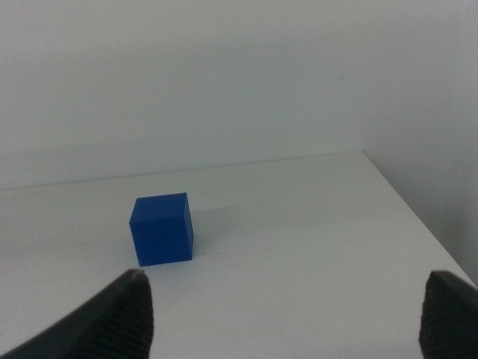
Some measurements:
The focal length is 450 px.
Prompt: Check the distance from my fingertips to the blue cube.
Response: 33.0cm

